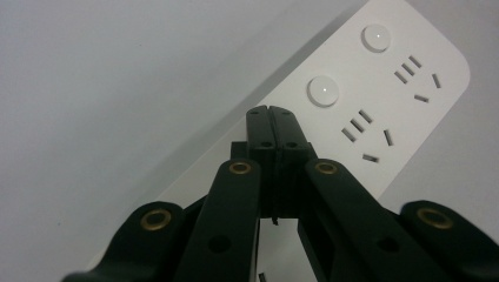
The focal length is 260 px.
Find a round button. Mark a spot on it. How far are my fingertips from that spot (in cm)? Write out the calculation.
Where the fingertips would meet: at (260, 130), depth ≈ 10.8 cm
Round button: at (323, 91), depth ≈ 12.0 cm
Ahead = object depth − fingertip depth = 12.0 − 10.8 = 1.2 cm
Right of the fingertips ≈ 3.0 cm
Down from the fingertips ≈ -1.9 cm
Distance = √(ahead² + right² + down²) = √(1.2² + 3.0² + (-1.9)²) = 3.7 cm
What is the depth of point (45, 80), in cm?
13.7
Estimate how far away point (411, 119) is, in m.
0.125
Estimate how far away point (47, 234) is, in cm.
12.2
